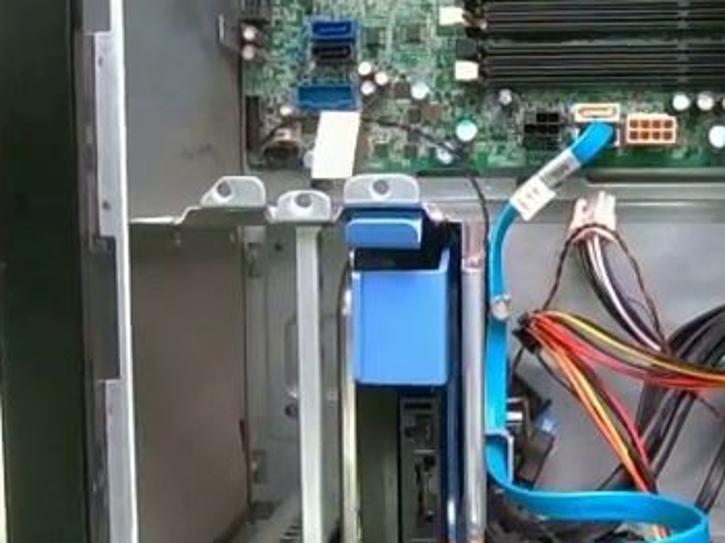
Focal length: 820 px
Point [384, 278] appears at a camera distance of 19.1 cm.
The additional distance from the camera to point [251, 413], beyond point [709, 46], is 6.0 cm.
Point [699, 15] sits 30.4 cm from the camera.
The direct distance between point [707, 11] and point [699, 15] works out to 0.3 cm.
From point [384, 278] to point [525, 48] it is 16.5 cm.
Point [224, 492] lies at a distance from point [251, 413] of about 5.1 cm.
The camera depth at point [525, 48] is 31.7 cm.
Seen from the camera, point [707, 11] lies at a depth of 30.3 cm.
